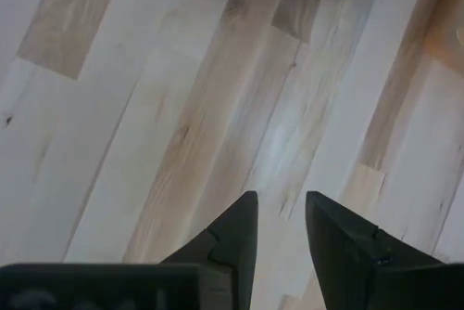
- Looking at the gripper, is the shallow orange bin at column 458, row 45 off to its left or its right? Reply in plain English.
- The lateral correction needed for the shallow orange bin is to the right.
- Distance from the jaw tips to the shallow orange bin along the approach axis? Reply in plain English.
- Moving straight along its axis, the tool tip reaches the level of the shallow orange bin after 192 mm.
